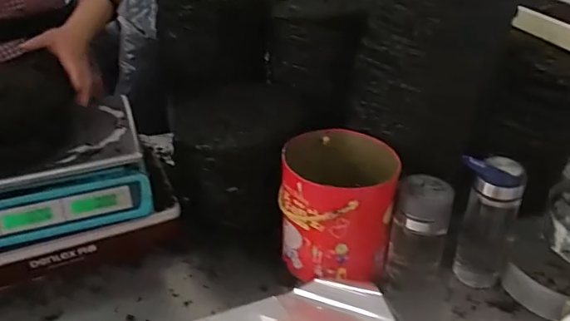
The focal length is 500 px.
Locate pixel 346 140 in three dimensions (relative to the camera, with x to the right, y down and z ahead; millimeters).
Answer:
(97, -31, 791)

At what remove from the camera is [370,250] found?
2.381 ft

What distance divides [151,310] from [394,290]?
14.23 inches

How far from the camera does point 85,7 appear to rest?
898 millimetres

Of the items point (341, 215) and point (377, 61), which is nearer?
point (341, 215)

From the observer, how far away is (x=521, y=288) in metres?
0.722

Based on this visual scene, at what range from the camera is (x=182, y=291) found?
74.7cm

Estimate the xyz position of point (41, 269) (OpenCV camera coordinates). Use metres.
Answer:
(-0.368, 0.164, 0.755)

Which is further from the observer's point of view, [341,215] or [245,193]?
[245,193]

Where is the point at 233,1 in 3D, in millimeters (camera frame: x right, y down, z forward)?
(-91, -279, 875)

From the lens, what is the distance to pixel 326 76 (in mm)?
891

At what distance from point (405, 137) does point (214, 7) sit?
0.389 m

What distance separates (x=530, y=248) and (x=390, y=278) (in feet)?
0.870

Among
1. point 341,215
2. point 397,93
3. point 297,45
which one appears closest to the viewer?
point 341,215

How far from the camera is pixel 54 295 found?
0.747 meters

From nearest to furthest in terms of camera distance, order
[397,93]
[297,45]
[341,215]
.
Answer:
1. [341,215]
2. [397,93]
3. [297,45]

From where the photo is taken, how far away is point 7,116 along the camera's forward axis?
0.719 metres

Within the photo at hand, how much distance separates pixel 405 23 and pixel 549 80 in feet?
0.828

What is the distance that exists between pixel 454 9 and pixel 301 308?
526 millimetres

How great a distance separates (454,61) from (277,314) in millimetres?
453

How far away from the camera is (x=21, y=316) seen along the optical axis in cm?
69.8

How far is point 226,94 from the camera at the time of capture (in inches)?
38.06

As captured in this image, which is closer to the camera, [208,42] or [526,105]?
[526,105]
